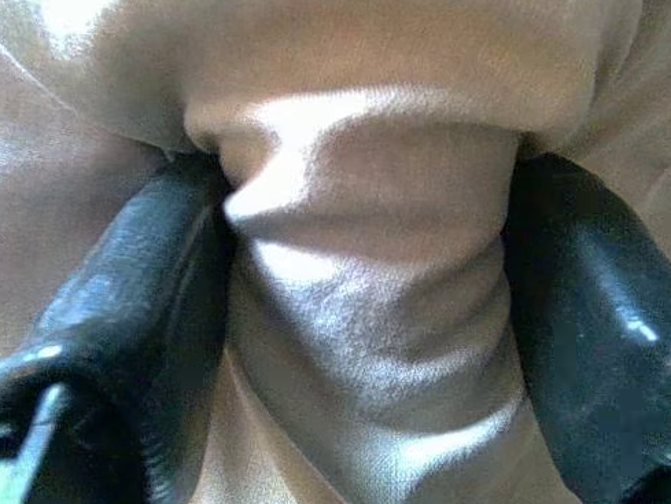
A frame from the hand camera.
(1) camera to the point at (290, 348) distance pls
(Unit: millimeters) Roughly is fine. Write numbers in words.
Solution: seventy-one millimetres
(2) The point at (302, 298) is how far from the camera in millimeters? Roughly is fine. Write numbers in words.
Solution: sixty-six millimetres
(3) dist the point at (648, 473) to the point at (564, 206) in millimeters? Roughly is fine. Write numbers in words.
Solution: thirty millimetres
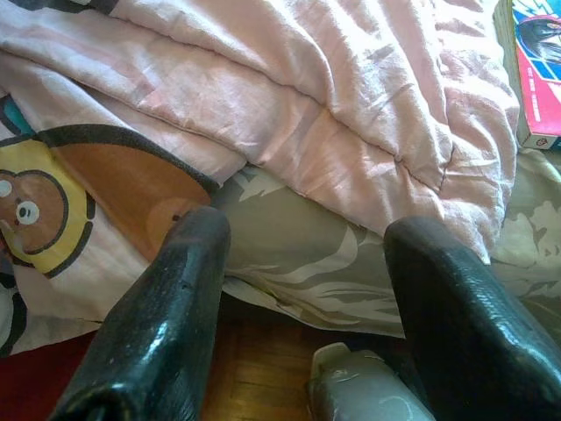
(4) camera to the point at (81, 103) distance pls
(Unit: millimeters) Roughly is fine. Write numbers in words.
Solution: one hundred ninety-six millimetres
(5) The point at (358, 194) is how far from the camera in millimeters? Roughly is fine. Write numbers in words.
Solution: two hundred twenty-five millimetres
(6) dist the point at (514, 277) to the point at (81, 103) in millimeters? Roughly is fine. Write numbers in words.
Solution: three hundred eleven millimetres
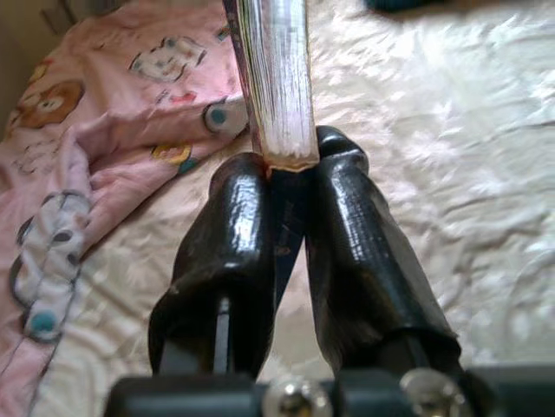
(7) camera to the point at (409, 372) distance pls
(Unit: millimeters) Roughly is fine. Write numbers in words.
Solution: sixty-two millimetres
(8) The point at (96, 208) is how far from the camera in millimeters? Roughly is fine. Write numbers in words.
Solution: five hundred twenty-six millimetres
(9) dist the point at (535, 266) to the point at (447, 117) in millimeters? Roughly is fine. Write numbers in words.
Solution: three hundred seven millimetres
